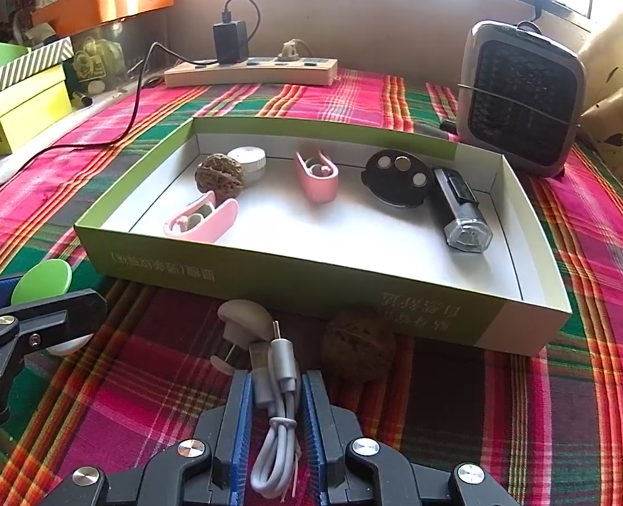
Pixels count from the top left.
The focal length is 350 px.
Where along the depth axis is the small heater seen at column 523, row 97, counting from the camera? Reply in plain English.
The depth is 24.0 centimetres.

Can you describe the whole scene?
A shallow open box with a white inside sits on a colourful plaid cloth, holding pink items, a walnut and a few other small objects. In front of it, a gripper has its jaws around a bundled cable. A power strip and a grey heater-like device stand behind the box.

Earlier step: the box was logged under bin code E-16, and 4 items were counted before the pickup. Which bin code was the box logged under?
E-16

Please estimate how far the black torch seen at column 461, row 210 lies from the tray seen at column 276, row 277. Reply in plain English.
They're about 11.9 centimetres apart.

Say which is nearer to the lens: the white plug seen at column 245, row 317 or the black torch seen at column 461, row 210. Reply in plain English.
the white plug

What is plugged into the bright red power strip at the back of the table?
The power strip is pale rather than bright red, and a black adapter is plugged into it.

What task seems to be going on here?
Sorting small items into a box

